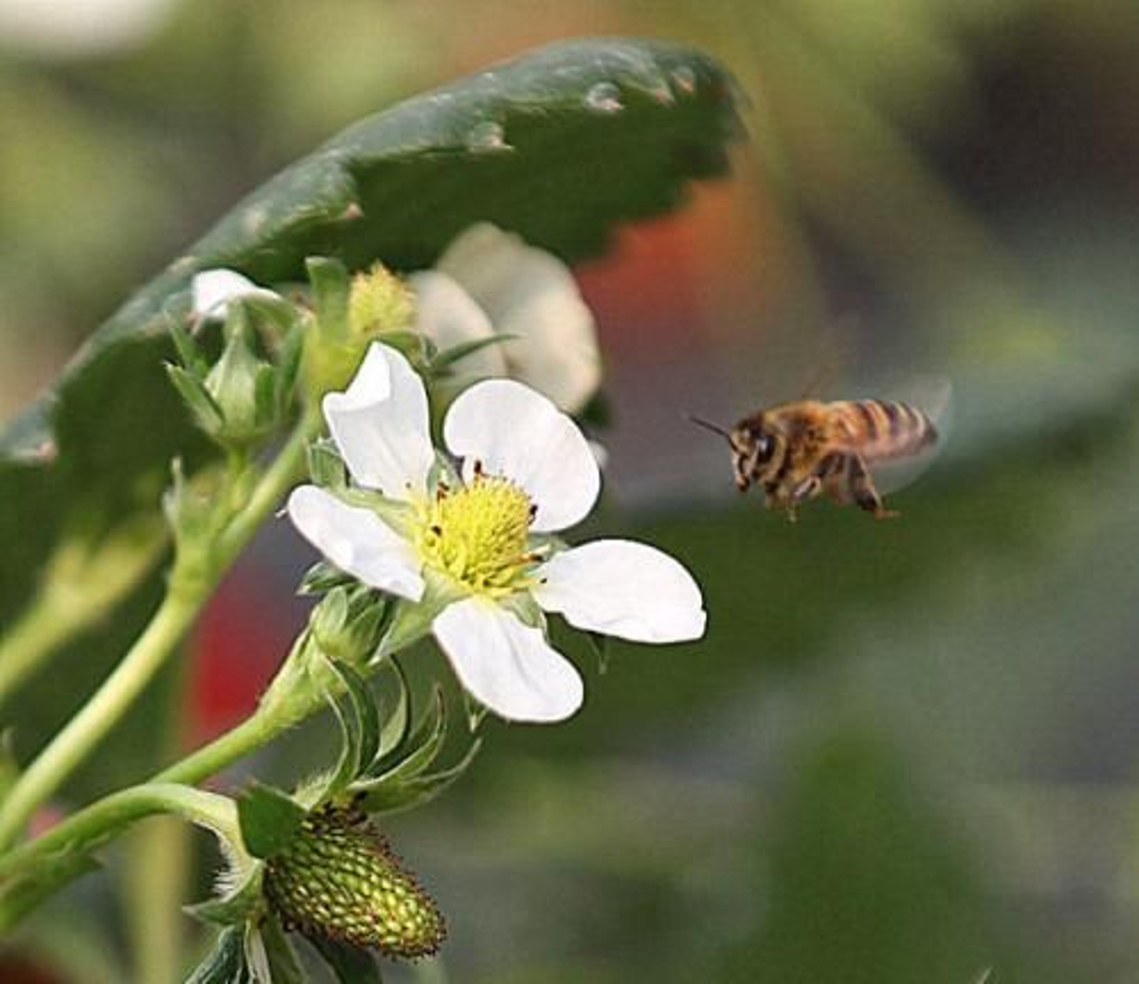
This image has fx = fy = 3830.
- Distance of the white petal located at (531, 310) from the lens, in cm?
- 27.3 cm.
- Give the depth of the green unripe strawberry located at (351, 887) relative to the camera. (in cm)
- 22.0 cm.
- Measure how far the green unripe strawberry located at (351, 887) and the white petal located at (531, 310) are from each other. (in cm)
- 6.4 cm.
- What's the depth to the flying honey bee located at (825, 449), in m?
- 0.274 m.
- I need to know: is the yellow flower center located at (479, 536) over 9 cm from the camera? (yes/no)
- Yes.
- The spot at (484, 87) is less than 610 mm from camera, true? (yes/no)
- Yes.
